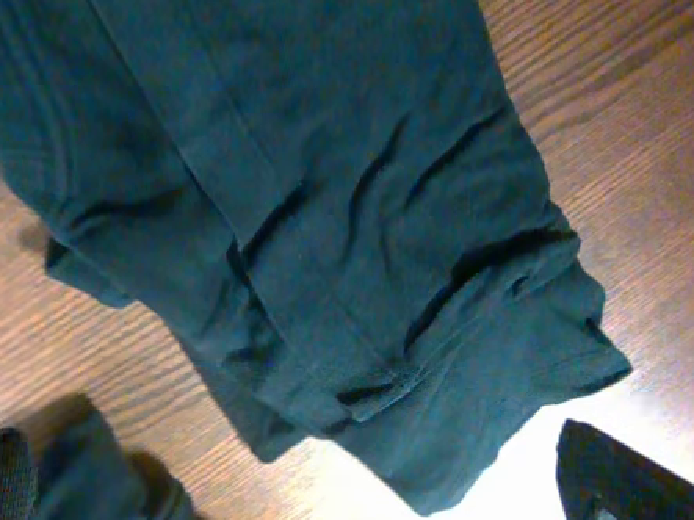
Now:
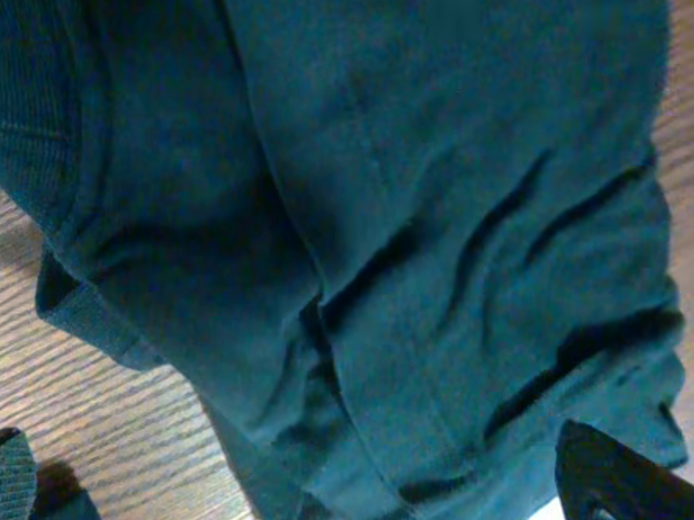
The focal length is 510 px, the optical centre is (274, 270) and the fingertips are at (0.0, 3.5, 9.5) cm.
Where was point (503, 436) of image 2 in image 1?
[419, 346]
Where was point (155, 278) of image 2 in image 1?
[114, 237]
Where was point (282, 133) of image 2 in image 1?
[185, 134]
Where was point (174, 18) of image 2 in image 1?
[93, 69]
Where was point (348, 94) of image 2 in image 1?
[226, 101]
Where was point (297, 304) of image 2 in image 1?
[218, 250]
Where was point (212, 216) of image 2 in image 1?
[150, 194]
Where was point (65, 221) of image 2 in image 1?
[51, 207]
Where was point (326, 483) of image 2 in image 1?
[274, 394]
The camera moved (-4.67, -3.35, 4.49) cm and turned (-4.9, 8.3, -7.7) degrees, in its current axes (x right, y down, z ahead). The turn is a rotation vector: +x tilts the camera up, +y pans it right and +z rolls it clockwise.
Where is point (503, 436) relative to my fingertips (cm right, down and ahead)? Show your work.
Same point in image 1: (419, 346)
Lens distortion: small
Corrected for the turn = (419, 346) rotated by (4.9, -8.3, 7.7) degrees = (333, 314)
Disparity in x = 333 - 503 = -170 px
Pixels from centre = 333 - 274 = 59 px
Depth = (focal length · move right - pixels from centre · move ahead) / disparity = (510 · (-4.67) - 59 · 4.49) / (-170) = (-2381.7 - 264.91) / (-170) = -2646.61 / (-170) = 15.6 cm
Right of the camera = (x - centre x) · depth / focal length = (503 - 274) · 15.6 / 510 = 7.0 cm
Down from the camera = (y - centre y) · depth / focal length = (436 - 270) · 15.6 / 510 = 5.1 cm
Offset = (right, down, depth) - fingertips = (7.0, 5.1, 15.6) - (0.0, 3.5, 9.5) = (7.0, 1.6, 6.1) cm
If I closed now, would that point be between the fingertips? no
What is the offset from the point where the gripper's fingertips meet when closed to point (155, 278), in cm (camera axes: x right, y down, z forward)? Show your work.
Same point in image 1: (114, 237)
Lens distortion: small
Corrected for the turn = (114, 237) rotated by (4.9, -8.3, 7.7) degrees = (36, 162)
Disparity in x = 36 - 155 = -119 px
Pixels from centre = 36 - 274 = -238 px
Depth = (focal length · move right - pixels from centre · move ahead) / disparity = (510 · (-4.67) - (-238) · 4.49) / (-119) = (-2381.7 - (-1068.62)) / (-119) = -1313.08 / (-119) = 11.0 cm
Right of the camera = (x - centre x) · depth / focal length = (155 - 274) · 11.0 / 510 = -2.6 cm
Down from the camera = (y - centre y) · depth / focal length = (278 - 270) · 11.0 / 510 = 0.2 cm
Offset = (right, down, depth) - fingertips = (-2.6, 0.2, 11.0) - (0.0, 3.5, 9.5) = (-2.6, -3.3, 1.5) cm
If I closed now, would that point be between the fingertips? no
